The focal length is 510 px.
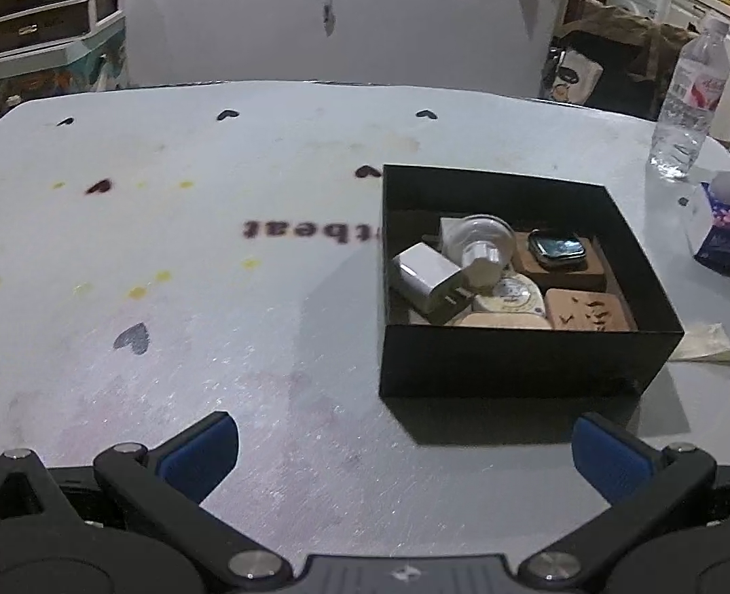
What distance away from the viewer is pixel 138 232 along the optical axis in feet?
1.42

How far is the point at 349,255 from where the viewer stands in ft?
1.38

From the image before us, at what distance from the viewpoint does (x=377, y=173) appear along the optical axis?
1.694ft

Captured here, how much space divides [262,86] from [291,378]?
1.650 feet

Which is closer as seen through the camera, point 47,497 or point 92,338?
point 47,497

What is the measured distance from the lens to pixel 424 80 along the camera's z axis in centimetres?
124.6

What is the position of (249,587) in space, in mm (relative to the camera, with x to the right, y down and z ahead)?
(-16, 38, 57)

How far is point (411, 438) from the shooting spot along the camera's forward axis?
0.30m

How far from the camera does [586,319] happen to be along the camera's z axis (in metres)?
0.35

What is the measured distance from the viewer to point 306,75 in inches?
48.51

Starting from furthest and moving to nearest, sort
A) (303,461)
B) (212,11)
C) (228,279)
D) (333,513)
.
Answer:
(212,11) > (228,279) > (303,461) > (333,513)

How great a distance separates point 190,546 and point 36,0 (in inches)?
50.28

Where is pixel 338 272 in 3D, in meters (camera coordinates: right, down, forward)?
(-0.021, -0.020, 0.406)

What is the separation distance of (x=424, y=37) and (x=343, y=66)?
0.22 metres

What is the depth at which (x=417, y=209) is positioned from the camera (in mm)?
424

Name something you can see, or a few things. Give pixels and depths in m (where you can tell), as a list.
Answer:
- dark oval case [556,247]: 0.389 m
- white charger plug [430,279]: 0.362 m
- round tin [508,300]
- pale table [203,279]: 0.393 m
- carved wooden tile [587,311]: 0.355 m
- clear round knob [481,242]

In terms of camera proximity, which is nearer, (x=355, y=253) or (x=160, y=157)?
(x=355, y=253)

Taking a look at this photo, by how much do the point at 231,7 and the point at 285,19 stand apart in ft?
0.48
